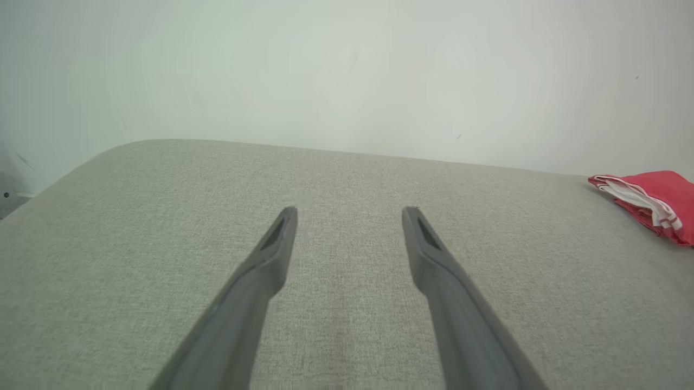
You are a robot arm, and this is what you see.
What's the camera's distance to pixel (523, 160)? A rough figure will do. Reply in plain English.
Pixel (523, 160) sits 63 cm from the camera.

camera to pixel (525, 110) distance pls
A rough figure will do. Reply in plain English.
From the lens, pixel (525, 110) is about 56 cm away.

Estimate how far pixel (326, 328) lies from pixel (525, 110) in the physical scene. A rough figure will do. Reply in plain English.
From pixel (525, 110) to pixel (326, 328) it is 62 cm.

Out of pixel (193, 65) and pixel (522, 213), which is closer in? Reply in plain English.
Of pixel (193, 65) and pixel (522, 213), nearest the camera position is pixel (522, 213).

